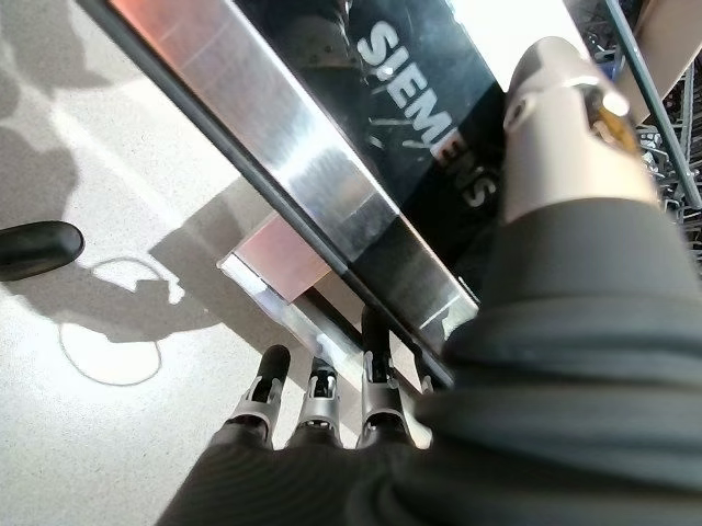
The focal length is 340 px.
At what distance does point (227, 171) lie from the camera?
1.930 ft

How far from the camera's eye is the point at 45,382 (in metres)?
0.453

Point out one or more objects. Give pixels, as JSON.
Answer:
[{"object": "dishwasher door", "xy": [329, 208]}]

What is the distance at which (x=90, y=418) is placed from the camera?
1.571 ft

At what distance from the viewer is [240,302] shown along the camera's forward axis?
0.584 m

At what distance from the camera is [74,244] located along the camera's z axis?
0.473 metres
